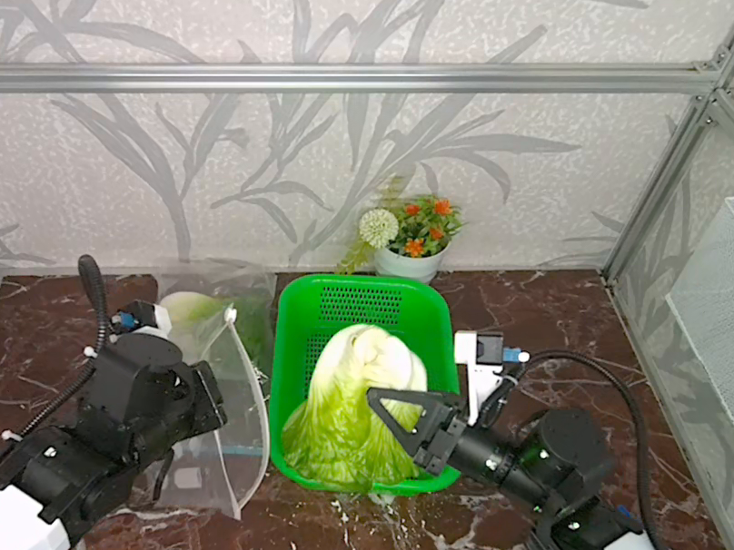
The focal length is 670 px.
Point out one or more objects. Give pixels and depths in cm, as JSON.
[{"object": "potted flower plant", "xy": [409, 240], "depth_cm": 110.2}]
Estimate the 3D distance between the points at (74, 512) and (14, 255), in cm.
85.6
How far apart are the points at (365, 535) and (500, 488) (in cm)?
30.0
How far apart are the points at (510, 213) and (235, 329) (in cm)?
66.8
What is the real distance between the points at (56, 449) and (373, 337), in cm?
34.2
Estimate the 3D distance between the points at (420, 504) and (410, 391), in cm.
31.9
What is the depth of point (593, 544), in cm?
59.1
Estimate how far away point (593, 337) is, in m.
1.143
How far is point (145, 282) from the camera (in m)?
1.217
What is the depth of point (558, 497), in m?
0.599
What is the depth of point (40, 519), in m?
0.481
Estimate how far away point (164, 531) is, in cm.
92.2
